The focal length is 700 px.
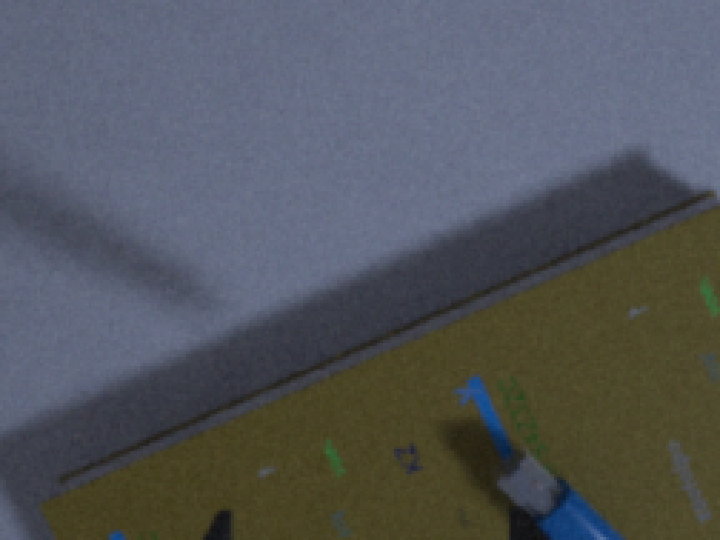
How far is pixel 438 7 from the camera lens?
0.20m

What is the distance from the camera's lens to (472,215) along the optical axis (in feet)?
0.71

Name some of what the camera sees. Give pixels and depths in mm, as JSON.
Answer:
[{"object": "book", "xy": [418, 515], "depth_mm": 219}, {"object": "plug", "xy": [570, 524], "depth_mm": 206}]

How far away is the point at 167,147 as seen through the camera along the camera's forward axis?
0.21 m

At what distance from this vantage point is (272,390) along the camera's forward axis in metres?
0.23
